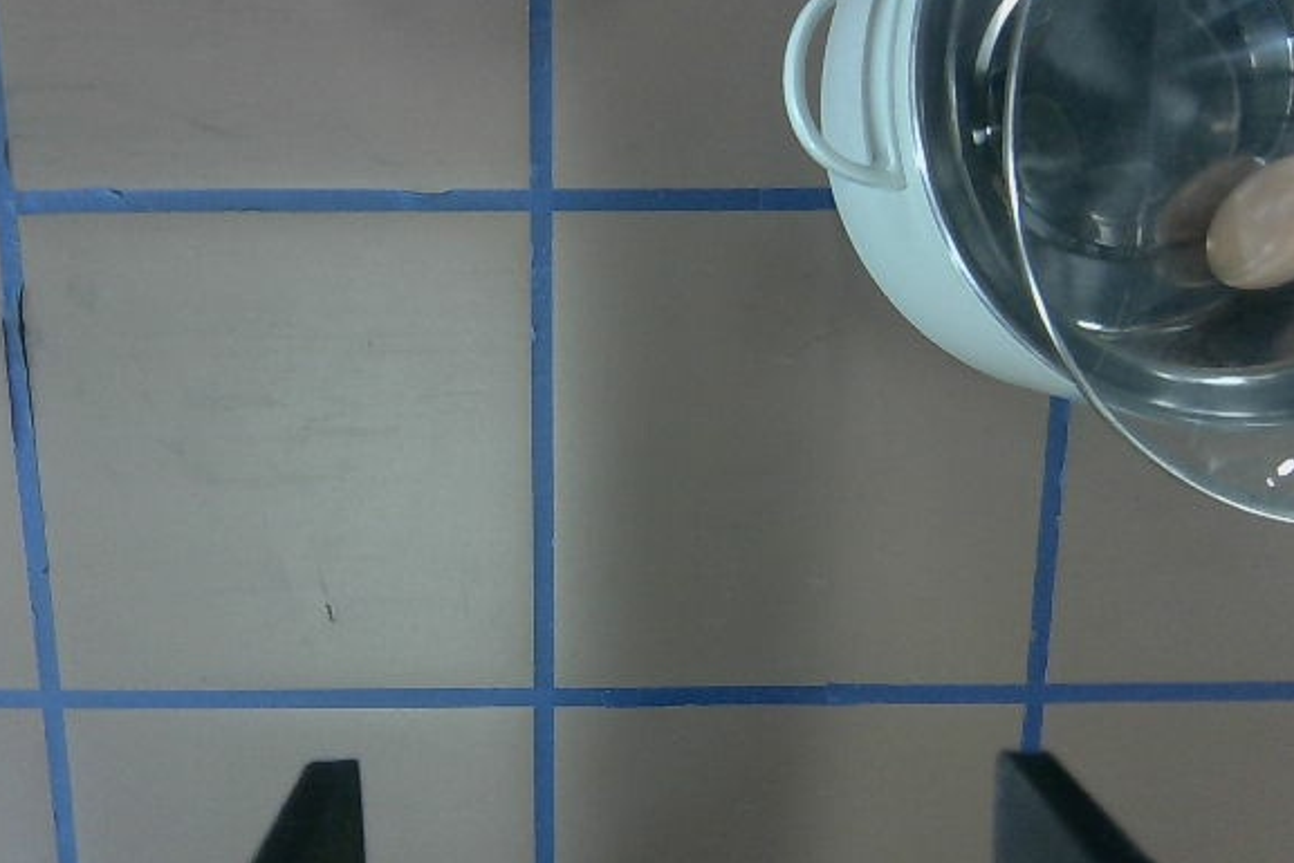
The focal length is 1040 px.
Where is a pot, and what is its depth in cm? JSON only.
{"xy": [1064, 57], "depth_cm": 41.2}
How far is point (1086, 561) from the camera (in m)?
0.494
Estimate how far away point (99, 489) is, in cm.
48.5
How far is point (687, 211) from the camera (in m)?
0.463
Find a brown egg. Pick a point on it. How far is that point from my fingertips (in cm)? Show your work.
Where the fingertips would meet: at (669, 779), depth ≈ 16.0 cm
Brown egg: at (1252, 240), depth ≈ 39.5 cm
Ahead = object depth − fingertip depth = 39.5 − 16.0 = 23.5 cm
Right of the fingertips ≈ 24.0 cm
Down from the fingertips ≈ -12.0 cm
Straight-line distance = √(ahead² + right² + down²) = √(23.5² + 24.0² + (-12.0)²) = 35.7 cm
